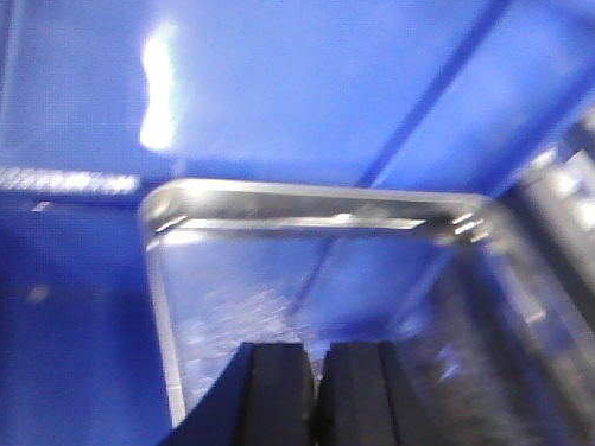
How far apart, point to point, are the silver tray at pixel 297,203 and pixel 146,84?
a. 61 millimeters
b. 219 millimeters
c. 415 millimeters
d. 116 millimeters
d
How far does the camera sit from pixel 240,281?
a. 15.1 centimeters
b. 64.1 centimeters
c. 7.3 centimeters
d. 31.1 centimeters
d
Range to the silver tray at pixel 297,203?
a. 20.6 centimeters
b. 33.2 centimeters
b
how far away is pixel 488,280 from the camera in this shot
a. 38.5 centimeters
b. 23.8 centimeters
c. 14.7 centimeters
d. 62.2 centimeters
a
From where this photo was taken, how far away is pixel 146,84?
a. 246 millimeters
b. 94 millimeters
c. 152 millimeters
a
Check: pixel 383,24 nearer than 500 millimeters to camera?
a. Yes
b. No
a
